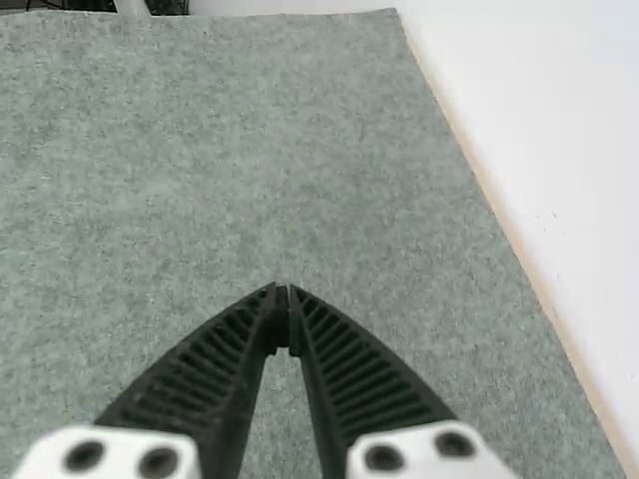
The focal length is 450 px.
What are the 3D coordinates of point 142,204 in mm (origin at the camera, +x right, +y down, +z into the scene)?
(-114, -20, 301)

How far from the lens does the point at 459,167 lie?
0.39m

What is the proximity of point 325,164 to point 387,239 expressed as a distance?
0.249ft

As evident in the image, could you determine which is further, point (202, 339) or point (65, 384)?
point (65, 384)

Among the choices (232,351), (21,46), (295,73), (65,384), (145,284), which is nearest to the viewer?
(232,351)

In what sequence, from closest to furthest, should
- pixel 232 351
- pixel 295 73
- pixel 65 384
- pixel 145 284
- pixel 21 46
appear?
pixel 232 351 → pixel 65 384 → pixel 145 284 → pixel 21 46 → pixel 295 73

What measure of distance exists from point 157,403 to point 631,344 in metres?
0.35

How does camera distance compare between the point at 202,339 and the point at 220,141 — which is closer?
the point at 202,339

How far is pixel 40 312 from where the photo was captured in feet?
0.86

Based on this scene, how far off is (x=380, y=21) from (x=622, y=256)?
11.26 inches

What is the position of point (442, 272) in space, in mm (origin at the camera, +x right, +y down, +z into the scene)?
(98, 30, 347)

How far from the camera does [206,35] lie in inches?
14.38

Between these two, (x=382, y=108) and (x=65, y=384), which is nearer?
(x=65, y=384)

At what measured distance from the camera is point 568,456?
32.2 cm

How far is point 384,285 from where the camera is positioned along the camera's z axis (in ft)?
1.08

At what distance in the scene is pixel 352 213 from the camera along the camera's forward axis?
0.34 metres

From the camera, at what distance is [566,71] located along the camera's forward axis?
32.9 centimetres

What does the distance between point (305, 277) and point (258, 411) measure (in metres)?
0.09

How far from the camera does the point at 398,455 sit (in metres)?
0.07

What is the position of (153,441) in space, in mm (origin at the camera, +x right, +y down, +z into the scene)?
(-26, 34, 74)

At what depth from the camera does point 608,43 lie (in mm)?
303

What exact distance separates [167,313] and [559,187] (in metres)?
0.30
